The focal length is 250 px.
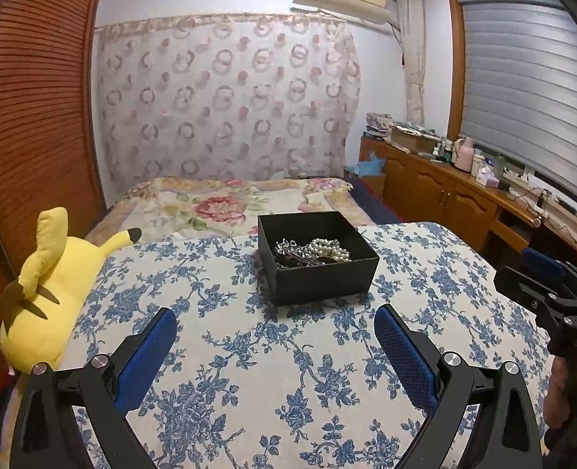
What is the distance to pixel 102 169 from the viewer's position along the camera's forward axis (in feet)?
5.49

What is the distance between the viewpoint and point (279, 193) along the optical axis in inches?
53.35

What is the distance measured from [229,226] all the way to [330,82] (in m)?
1.69

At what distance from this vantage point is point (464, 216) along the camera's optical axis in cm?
121.0

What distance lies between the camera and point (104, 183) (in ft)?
5.67

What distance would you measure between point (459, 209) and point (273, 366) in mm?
1515

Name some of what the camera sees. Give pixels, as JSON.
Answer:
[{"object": "blinded window", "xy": [525, 86]}]

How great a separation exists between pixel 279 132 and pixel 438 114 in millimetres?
1432

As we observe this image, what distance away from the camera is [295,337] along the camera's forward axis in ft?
0.81

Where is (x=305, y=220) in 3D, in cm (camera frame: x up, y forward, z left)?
(2.2, 37.4, -2.6)

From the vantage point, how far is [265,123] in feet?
6.43

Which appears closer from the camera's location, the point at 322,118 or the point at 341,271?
the point at 341,271

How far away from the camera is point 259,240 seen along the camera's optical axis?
348 mm

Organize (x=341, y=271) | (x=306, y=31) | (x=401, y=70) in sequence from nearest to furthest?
(x=341, y=271) < (x=306, y=31) < (x=401, y=70)

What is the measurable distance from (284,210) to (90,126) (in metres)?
1.09

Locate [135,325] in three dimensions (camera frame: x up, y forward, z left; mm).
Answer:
(-105, 230, 175)

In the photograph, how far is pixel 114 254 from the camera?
33.7cm

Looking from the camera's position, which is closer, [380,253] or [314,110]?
[380,253]
